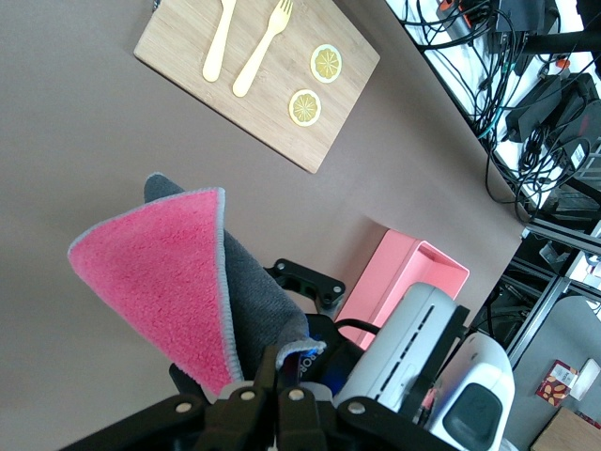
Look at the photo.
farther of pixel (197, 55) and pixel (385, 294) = pixel (385, 294)
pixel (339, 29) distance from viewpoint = 60.4 cm
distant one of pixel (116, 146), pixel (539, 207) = pixel (539, 207)
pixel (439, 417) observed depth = 21.1 cm
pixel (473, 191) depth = 97.1 cm
